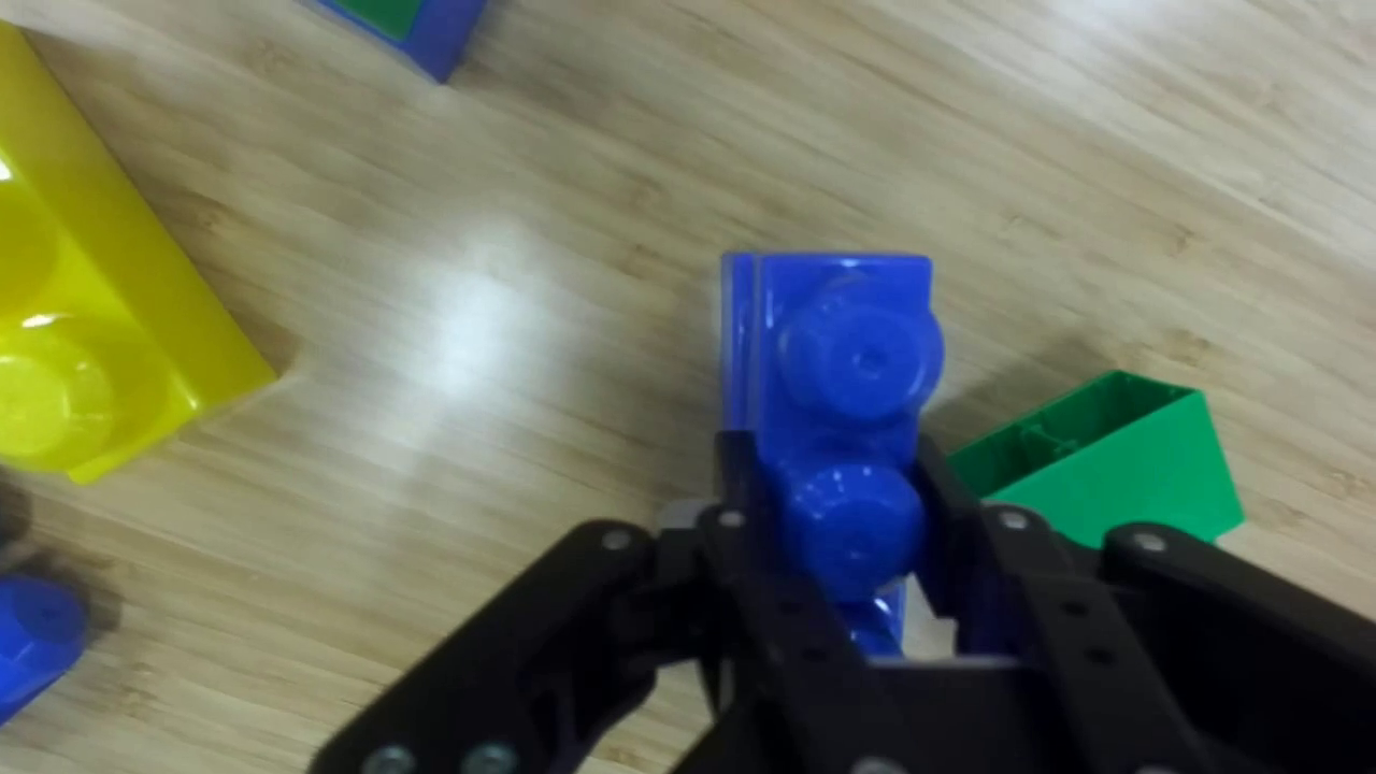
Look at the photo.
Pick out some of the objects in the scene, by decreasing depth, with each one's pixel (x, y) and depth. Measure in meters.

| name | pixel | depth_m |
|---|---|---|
| green toy block | [1119, 448] | 0.186 |
| yellow toy block | [112, 341] | 0.151 |

